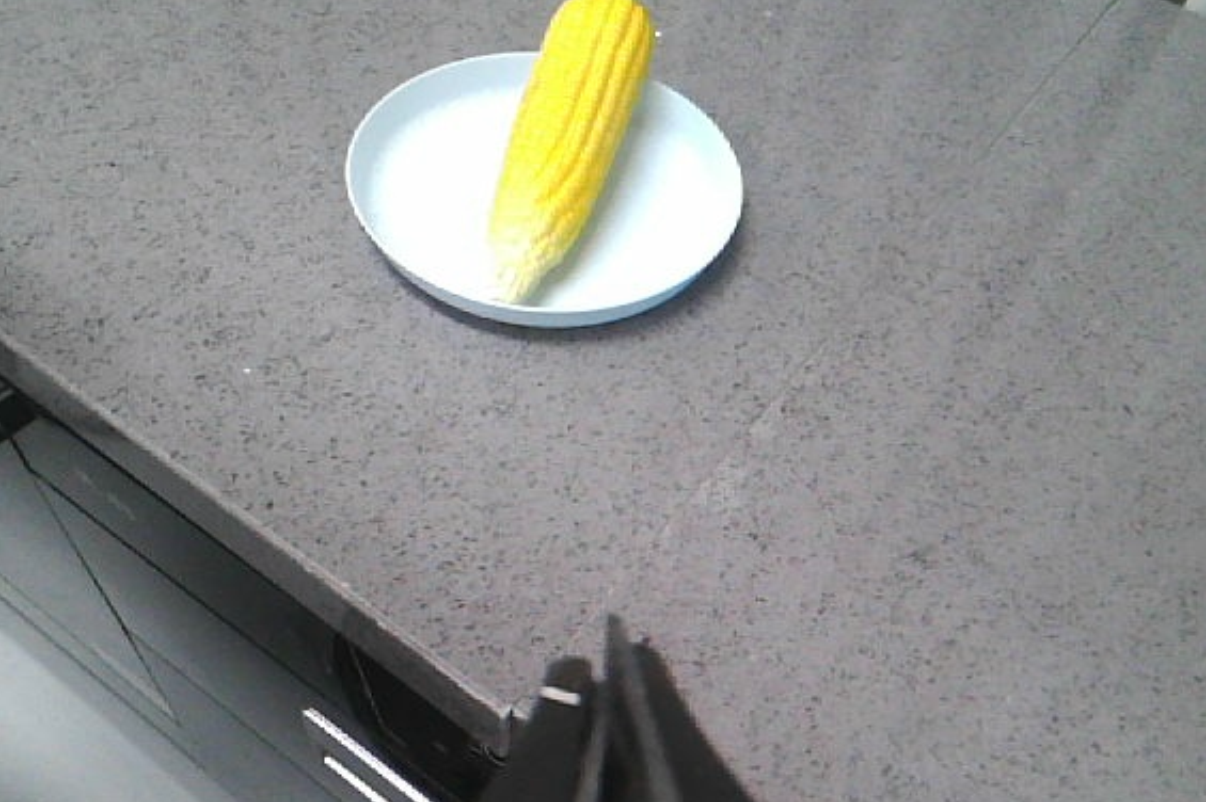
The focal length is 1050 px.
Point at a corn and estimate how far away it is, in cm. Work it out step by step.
Pixel: (581, 97)
Edge pixels: (513, 128), (609, 163)
Apparent size = √((609 − 513)² + (163 − 128)²) = 102 px
Actual size ≈ 4.5 cm
Distance from the camera = focal length × actual size ÷ apparent size = 1050 × 4.5 ÷ 102 = 46.3 cm
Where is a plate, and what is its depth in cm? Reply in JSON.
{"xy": [423, 161], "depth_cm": 50.8}
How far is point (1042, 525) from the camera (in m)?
0.417
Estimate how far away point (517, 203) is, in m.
0.447
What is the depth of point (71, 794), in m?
1.126
